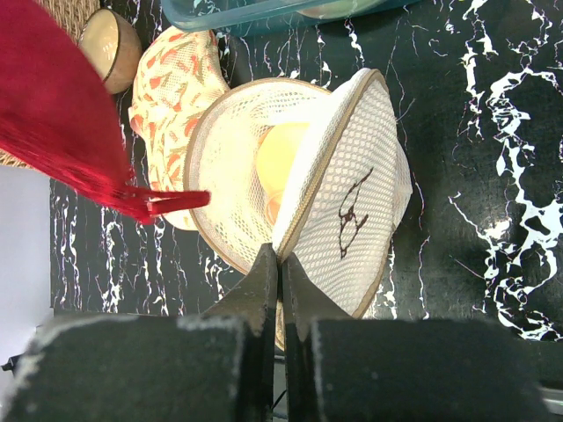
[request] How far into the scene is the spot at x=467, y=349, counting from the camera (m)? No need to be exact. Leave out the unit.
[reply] 0.03
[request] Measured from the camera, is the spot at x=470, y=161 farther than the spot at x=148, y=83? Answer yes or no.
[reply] no
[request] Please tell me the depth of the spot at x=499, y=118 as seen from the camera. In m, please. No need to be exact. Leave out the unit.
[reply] 0.28
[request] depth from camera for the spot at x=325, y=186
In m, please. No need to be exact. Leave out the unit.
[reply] 0.15
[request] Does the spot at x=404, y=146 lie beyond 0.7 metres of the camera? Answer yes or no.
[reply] no
